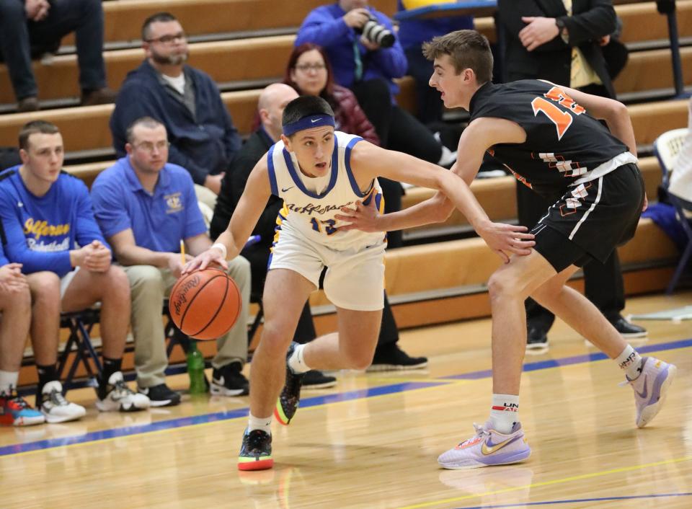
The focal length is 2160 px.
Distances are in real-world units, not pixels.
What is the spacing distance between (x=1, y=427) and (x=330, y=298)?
10.0 ft

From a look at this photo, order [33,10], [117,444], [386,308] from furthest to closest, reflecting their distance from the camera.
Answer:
[33,10], [386,308], [117,444]

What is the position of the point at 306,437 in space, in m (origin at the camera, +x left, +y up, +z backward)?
(0.18, -0.83, -9.79)

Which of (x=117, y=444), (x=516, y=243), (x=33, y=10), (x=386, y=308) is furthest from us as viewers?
(x=33, y=10)

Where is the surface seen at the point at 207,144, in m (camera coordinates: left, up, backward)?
(0.96, 0.76, -14.97)

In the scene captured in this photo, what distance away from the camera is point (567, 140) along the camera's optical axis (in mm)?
8391

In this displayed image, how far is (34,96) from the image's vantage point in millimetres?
16109

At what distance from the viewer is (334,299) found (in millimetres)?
9227

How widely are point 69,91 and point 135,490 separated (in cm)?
950

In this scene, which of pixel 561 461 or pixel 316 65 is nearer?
pixel 561 461

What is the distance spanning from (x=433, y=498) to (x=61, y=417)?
493cm

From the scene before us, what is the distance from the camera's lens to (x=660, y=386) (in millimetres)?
8836

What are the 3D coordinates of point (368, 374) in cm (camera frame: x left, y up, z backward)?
(-14, -73, -1326)

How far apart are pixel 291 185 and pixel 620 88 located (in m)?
11.8

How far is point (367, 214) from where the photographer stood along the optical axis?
8.70 metres

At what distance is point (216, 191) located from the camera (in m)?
14.8

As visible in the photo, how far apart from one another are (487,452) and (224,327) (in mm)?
1399

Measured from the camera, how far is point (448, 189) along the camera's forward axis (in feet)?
26.3

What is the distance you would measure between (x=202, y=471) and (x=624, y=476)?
6.82 ft

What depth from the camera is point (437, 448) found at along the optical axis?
8.73m

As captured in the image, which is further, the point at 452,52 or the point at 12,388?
the point at 12,388

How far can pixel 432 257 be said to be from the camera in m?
16.0

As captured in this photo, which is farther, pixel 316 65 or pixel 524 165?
pixel 316 65
